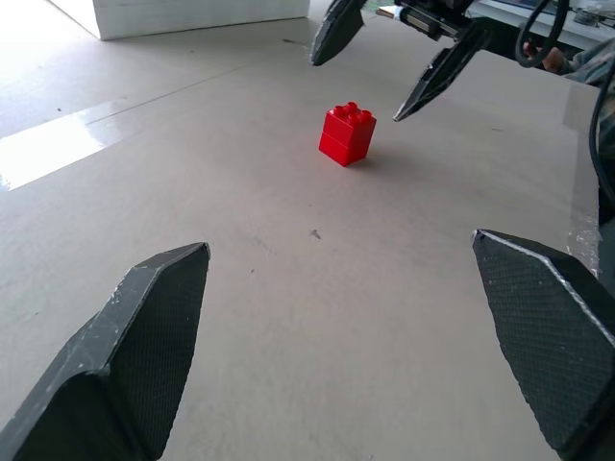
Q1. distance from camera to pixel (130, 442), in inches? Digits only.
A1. 2.5

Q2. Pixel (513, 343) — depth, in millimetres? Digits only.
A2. 83

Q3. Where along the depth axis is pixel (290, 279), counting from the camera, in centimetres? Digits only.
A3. 21.3

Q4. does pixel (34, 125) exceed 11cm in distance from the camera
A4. Yes

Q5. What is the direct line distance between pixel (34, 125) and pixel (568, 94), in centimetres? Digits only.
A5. 64.7

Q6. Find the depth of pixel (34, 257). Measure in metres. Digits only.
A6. 0.194

